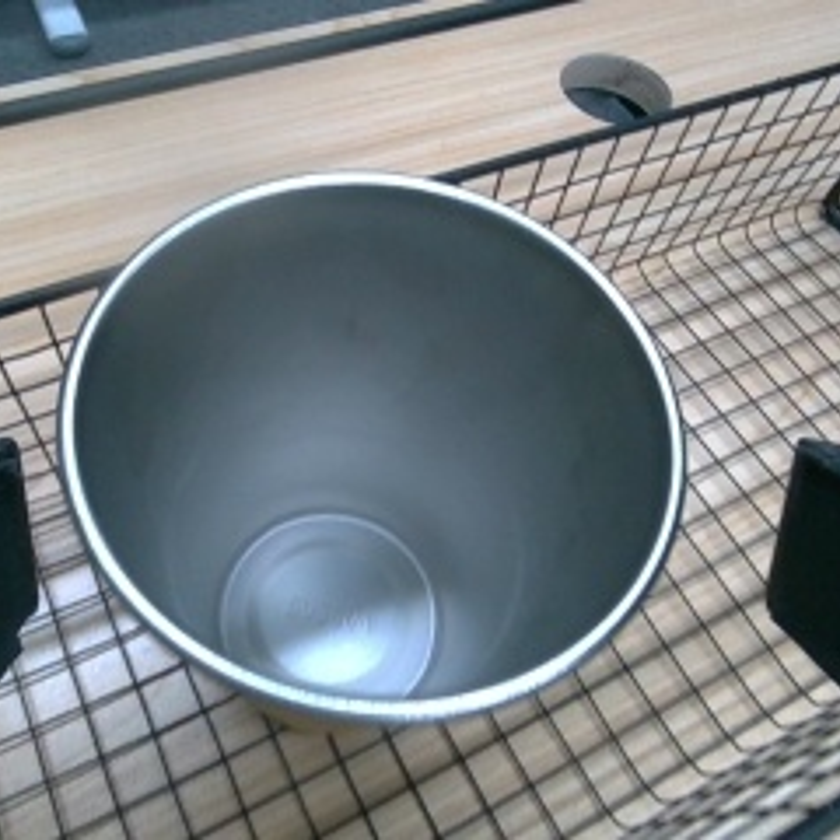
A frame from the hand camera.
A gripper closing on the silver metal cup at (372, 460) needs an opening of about 8 centimetres.
